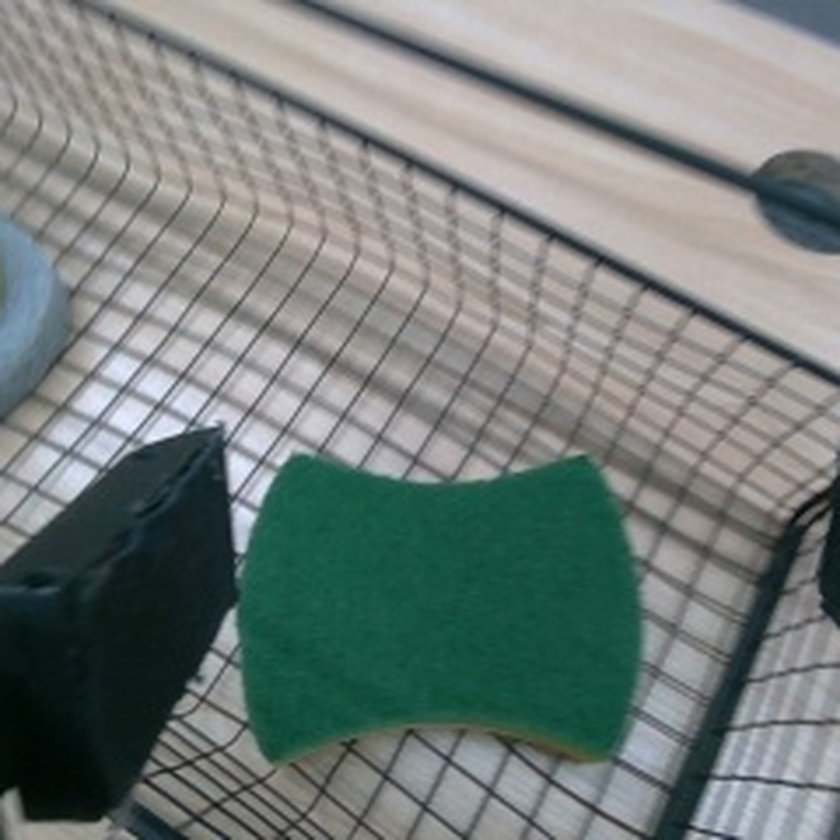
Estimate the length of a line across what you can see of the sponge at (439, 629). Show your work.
Real size ≈ 6.4 cm
Opposite edges: (439, 484), (439, 726)
Apparent size = 726 - 484 = 242 px
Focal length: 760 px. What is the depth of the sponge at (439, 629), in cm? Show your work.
Depth = focal length * real size / apparent size = 760 * 6.4 / 242 = 20.1 cm
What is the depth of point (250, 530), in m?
0.22
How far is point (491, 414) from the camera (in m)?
0.24
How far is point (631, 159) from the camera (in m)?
0.29
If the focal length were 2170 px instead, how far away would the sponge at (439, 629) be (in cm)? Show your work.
Depth = focal length * real size / apparent size = 2170 * 6.4 / 242 = 57.4 cm
